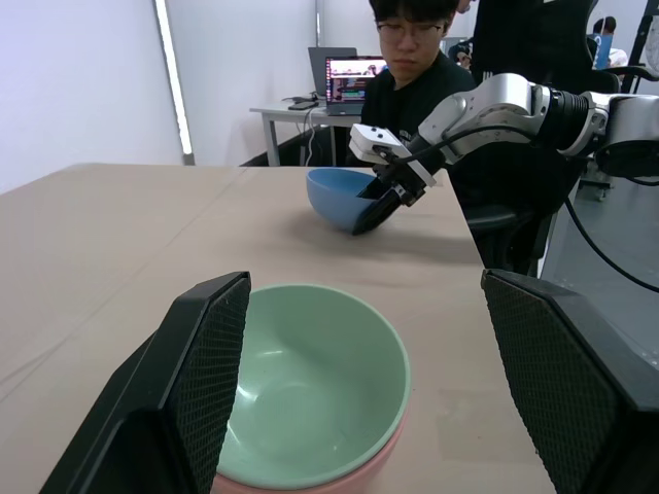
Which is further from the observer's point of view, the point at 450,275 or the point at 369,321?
the point at 450,275

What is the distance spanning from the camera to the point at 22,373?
331mm

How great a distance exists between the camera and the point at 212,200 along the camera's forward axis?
0.68 metres

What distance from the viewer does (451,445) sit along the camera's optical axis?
10.04 inches

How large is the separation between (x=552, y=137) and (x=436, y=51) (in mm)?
585

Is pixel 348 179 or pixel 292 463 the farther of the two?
pixel 348 179

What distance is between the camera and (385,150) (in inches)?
17.32

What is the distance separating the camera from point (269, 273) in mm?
454

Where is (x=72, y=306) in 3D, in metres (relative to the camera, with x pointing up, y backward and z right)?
(-0.059, -0.415, -0.266)

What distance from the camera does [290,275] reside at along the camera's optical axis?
447mm

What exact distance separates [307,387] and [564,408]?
0.24m

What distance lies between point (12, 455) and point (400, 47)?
3.034 ft

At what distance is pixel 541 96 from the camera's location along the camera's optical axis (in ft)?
1.30

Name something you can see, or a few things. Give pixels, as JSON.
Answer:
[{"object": "blue bowl", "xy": [342, 197]}]

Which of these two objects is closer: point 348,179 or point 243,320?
point 243,320

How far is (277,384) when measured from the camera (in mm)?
296

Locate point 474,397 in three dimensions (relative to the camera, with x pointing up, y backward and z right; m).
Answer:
(-0.106, -0.286, 0.102)

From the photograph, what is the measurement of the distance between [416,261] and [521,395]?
1.250ft
